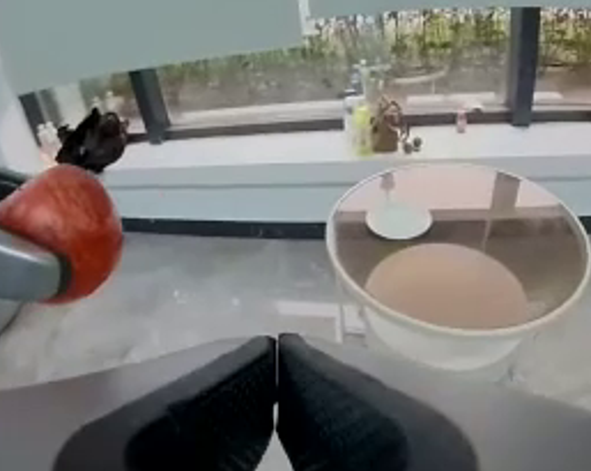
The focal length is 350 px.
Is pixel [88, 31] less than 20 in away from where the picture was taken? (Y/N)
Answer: N
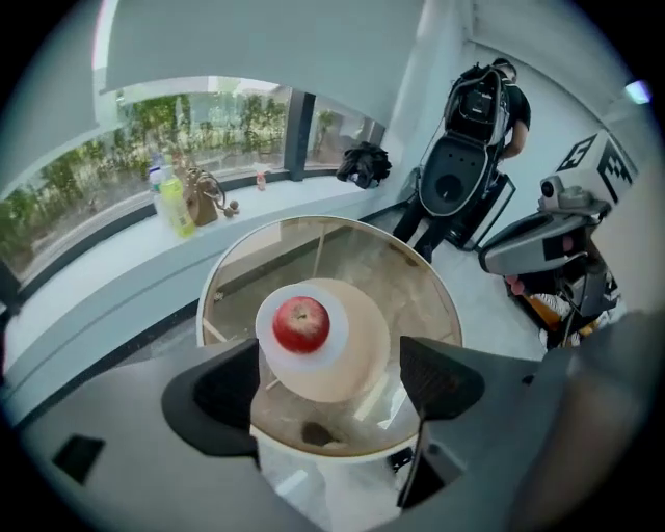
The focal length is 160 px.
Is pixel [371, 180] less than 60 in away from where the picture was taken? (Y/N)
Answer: Y
